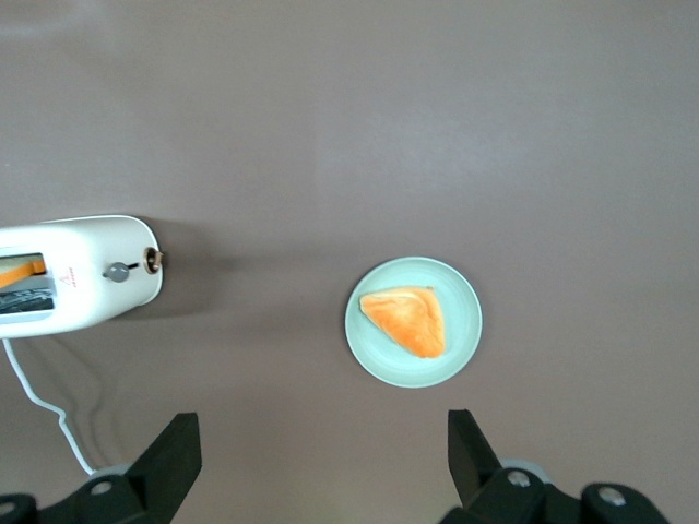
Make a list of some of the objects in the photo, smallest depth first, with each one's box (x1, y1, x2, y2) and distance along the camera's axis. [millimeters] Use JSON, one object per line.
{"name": "white toaster", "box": [0, 215, 163, 338], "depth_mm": 476}
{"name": "toasted bread slice", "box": [360, 286, 446, 358], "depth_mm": 594}
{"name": "light green plate", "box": [345, 257, 483, 388], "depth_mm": 638}

